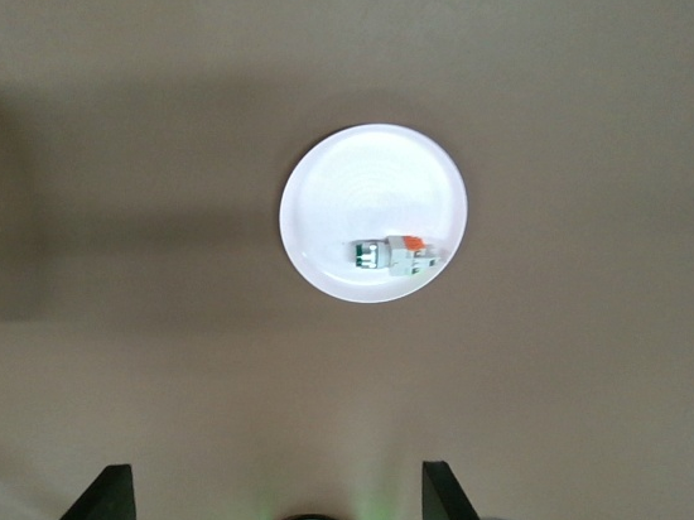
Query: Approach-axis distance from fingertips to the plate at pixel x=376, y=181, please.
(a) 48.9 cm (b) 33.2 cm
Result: (b) 33.2 cm
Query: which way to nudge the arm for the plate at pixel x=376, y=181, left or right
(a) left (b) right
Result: (b) right
